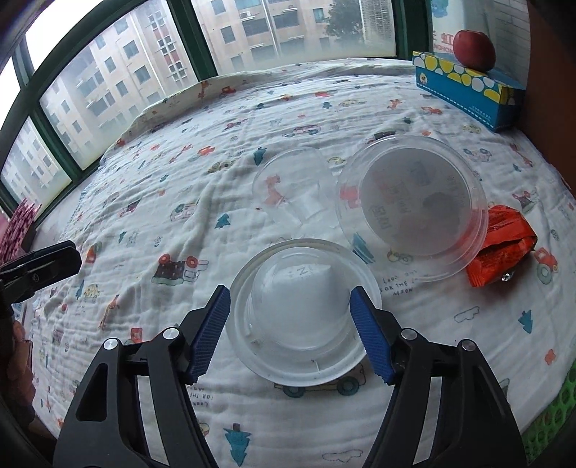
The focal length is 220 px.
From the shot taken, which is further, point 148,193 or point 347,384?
point 148,193

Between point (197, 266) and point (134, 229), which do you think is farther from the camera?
point (134, 229)

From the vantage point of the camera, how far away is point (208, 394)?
0.371 ft

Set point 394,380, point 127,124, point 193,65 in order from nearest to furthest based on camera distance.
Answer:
point 394,380 < point 193,65 < point 127,124

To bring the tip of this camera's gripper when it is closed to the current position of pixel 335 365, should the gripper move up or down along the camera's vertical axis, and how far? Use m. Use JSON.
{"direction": "down", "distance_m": 0.039}

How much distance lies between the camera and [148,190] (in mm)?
287

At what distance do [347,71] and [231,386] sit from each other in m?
0.612

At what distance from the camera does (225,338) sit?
0.450ft

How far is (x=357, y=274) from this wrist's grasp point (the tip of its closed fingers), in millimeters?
42

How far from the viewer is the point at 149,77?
0.416 meters

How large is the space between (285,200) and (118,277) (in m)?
0.212

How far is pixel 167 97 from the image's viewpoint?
1.485ft

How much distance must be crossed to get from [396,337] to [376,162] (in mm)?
97

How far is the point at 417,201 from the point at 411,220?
0.58 inches

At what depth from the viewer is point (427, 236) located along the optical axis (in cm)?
12.6

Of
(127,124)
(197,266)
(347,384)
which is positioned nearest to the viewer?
(347,384)

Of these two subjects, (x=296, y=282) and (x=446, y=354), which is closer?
(x=446, y=354)

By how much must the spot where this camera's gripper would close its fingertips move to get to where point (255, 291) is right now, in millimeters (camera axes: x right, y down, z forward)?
(-23, 1, 7)

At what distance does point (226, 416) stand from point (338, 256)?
0.131m

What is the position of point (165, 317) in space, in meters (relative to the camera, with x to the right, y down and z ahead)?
(-0.105, 0.071, 0.154)

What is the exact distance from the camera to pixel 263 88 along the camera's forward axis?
453 millimetres

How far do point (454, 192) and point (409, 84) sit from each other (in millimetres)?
424

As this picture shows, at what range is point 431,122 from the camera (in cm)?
24.4

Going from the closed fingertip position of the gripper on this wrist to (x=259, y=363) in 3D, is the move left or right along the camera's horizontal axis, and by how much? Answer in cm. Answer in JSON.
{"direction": "left", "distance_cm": 2.0}

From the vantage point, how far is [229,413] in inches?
4.04

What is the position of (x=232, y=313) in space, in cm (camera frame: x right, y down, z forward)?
(-3.6, 5.1, 13.1)

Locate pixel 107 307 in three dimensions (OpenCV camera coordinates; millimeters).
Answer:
(-197, 81, 168)
